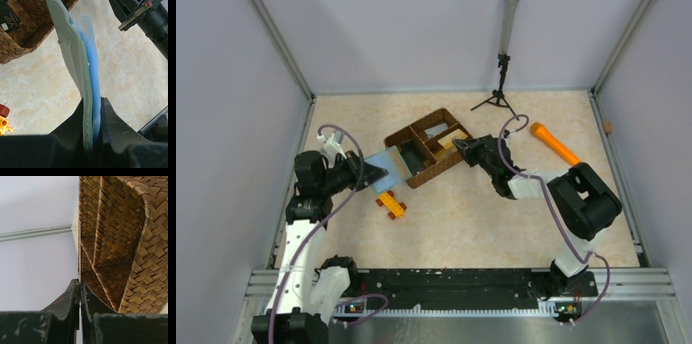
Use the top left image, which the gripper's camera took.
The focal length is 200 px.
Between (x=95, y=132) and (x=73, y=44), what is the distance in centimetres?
5.6

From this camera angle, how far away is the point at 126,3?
0.331 meters

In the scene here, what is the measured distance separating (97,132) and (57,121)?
0.314m

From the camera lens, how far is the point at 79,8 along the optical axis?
1.557 ft

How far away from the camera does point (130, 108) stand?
0.585m

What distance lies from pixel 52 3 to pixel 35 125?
0.862 ft

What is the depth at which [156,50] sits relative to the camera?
29.70 inches

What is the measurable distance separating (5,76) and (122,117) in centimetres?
33.6

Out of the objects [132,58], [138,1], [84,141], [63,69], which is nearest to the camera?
[84,141]

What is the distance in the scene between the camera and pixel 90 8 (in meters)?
0.505

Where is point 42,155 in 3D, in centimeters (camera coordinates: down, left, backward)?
(1.3, 0.7, -3.7)

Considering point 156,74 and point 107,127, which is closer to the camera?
point 107,127

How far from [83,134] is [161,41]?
0.327 metres

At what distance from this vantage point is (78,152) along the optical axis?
7.4 centimetres

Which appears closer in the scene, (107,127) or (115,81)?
(107,127)

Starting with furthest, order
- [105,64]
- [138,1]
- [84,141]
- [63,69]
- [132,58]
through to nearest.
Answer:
[132,58], [105,64], [63,69], [138,1], [84,141]

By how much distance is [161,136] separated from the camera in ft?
2.031

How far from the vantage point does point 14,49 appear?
0.898 feet

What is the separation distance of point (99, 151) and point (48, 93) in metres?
0.310

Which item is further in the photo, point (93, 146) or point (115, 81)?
point (115, 81)

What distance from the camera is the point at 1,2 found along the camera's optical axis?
13.11 inches

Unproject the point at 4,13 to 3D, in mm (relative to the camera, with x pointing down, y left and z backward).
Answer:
(-117, 131, -335)

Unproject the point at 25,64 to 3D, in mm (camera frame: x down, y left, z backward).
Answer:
(-35, 103, -361)
